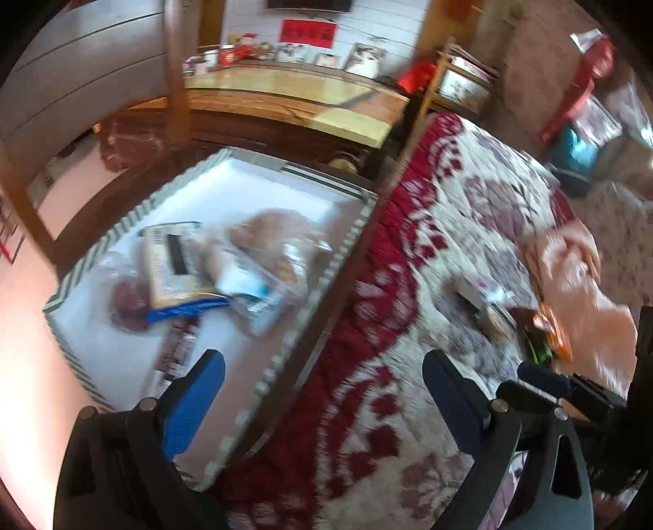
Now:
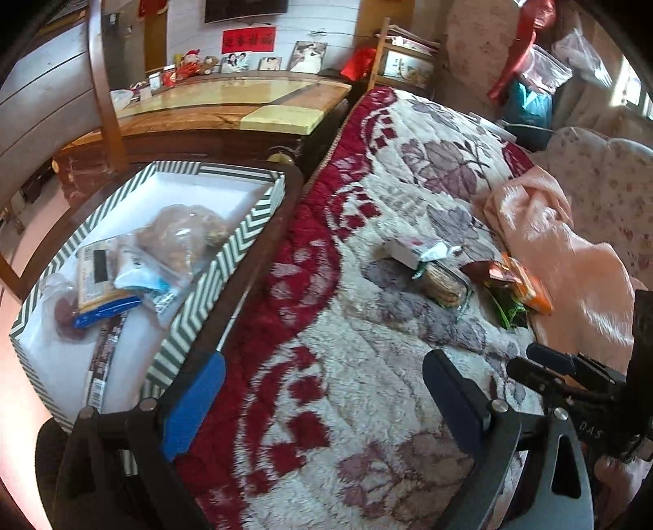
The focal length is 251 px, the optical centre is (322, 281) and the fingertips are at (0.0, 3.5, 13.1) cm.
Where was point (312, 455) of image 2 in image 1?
[383, 463]
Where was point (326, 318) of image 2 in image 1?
[405, 342]
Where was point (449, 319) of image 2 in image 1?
[497, 356]
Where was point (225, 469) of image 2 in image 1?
[304, 475]
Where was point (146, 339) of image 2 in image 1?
[233, 345]
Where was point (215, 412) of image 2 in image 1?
[291, 420]
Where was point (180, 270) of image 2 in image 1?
[288, 281]
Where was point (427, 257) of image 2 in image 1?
[489, 300]
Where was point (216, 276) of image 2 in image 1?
[324, 293]
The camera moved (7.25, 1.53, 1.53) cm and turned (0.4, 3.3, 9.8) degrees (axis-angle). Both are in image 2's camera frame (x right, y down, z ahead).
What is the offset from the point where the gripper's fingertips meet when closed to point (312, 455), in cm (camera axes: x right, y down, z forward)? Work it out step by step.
In image 1: (383, 463)
Lens distortion: too large to triangulate
Depth ≈ 14.9 cm
Right of the camera ≈ -0.7 cm
Down from the camera ≈ 12.5 cm
From the fingertips = (right, down, depth) - fingertips = (-0.7, 12.5, 14.9) - (0.0, 3.5, 13.1) = (-0.7, 9.0, 1.8) cm
Would the fingertips close on that exact spot? no
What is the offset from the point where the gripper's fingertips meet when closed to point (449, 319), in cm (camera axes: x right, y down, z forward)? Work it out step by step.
In image 1: (497, 356)
Lens distortion: too large to triangulate
Depth ≈ 21.6 cm
Right of the camera ≈ 12.1 cm
Down from the camera ≈ 3.6 cm
From the fingertips = (right, down, depth) - fingertips = (12.1, 3.6, 21.6) - (0.0, 3.5, 13.1) = (12.1, 0.1, 8.5) cm
Would the fingertips close on that exact spot? no
